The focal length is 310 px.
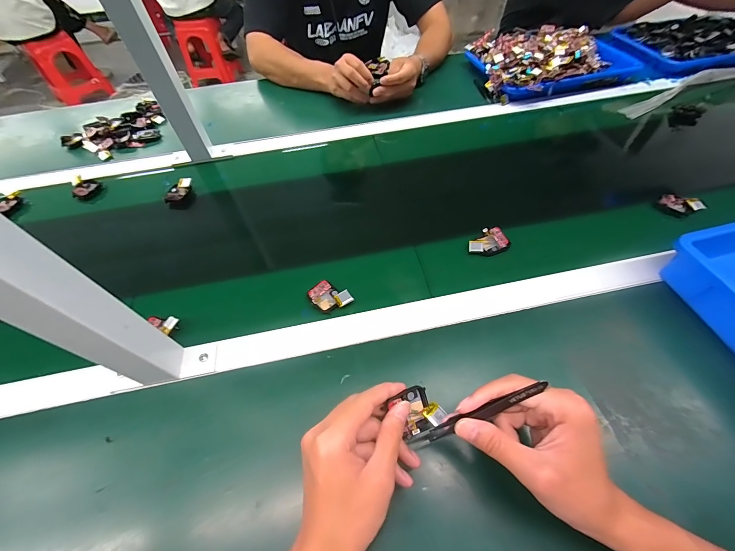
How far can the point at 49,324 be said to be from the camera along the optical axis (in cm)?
23.9

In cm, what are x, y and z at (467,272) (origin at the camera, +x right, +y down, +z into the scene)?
(14.0, -0.4, 43.5)

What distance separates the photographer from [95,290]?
10.51 inches

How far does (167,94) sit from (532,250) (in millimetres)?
628

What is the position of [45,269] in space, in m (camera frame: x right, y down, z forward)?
(-0.233, -0.005, 0.227)

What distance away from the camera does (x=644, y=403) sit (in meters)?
0.332

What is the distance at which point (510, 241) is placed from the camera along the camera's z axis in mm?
462

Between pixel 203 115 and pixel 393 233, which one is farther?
pixel 393 233

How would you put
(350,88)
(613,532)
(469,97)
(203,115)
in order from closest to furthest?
1. (613,532)
2. (350,88)
3. (203,115)
4. (469,97)

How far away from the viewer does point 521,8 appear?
38.52 inches

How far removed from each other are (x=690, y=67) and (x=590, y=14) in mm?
322

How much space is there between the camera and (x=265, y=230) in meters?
0.891

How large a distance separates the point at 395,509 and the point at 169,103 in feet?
2.159

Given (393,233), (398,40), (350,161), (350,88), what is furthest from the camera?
(398,40)

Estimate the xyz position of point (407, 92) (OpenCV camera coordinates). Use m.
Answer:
(0.087, -0.397, 0.679)

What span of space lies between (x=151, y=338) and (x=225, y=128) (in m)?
0.631

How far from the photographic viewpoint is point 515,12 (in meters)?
0.998

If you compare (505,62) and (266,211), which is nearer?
(505,62)

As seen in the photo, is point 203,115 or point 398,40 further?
point 398,40

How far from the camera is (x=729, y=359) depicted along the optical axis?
0.354 meters

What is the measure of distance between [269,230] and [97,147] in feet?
1.305

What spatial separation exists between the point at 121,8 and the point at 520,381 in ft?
2.175

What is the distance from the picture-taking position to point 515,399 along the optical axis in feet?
0.812
